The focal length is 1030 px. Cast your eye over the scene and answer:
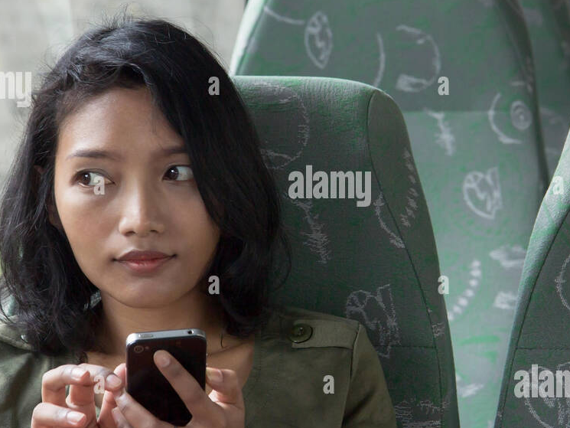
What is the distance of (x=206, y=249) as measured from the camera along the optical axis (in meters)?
1.08

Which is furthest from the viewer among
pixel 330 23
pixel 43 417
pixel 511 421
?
pixel 330 23

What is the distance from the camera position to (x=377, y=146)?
1.15m

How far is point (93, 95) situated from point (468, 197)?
0.74 m

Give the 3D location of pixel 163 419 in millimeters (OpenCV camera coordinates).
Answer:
(-111, 188, 943)

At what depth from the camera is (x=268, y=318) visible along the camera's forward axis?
3.75ft

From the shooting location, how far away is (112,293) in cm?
105

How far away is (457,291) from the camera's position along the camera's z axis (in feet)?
5.38

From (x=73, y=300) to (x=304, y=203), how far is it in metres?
0.28

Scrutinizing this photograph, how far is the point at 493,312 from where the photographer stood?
162 centimetres

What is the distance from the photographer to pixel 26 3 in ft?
5.52

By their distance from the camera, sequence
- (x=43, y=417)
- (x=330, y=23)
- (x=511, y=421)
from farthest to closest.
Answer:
(x=330, y=23) > (x=511, y=421) > (x=43, y=417)

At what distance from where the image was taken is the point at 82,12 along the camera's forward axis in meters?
1.82

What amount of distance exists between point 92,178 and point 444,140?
29.5 inches

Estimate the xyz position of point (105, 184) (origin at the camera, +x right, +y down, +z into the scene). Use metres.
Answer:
(-0.18, -0.03, 1.05)

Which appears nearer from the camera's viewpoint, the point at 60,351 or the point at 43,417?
the point at 43,417

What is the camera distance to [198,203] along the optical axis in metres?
1.06

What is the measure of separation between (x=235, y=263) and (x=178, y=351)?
0.21 meters

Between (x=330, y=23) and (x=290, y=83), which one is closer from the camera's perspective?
(x=290, y=83)

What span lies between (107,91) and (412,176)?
1.18ft

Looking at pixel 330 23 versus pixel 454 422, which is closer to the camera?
pixel 454 422

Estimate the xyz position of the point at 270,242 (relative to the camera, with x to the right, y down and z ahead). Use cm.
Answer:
(-2, 3, 114)

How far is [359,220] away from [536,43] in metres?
1.19
